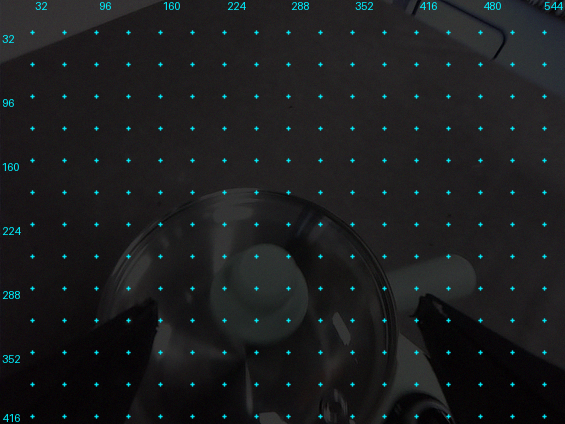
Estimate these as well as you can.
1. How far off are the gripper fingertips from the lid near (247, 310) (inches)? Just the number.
2.9
